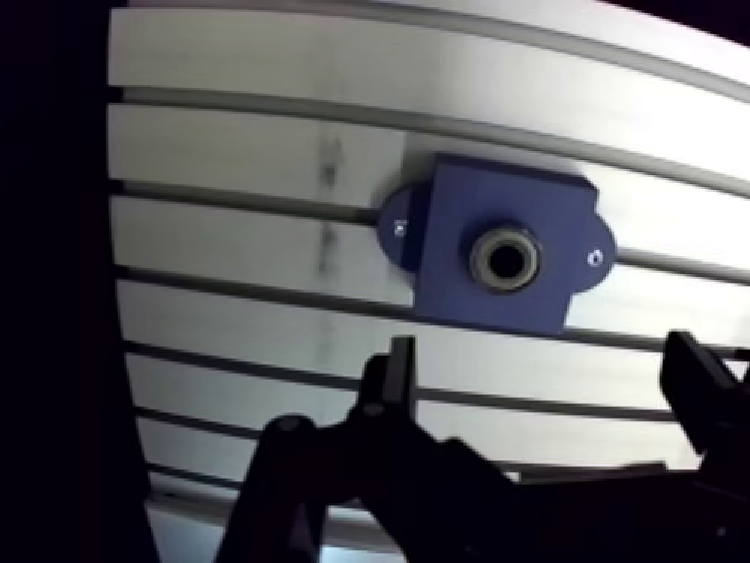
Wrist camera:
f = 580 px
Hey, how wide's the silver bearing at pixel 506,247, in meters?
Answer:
Just about 0.032 m.
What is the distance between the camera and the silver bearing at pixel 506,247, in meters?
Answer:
The depth is 0.262 m.
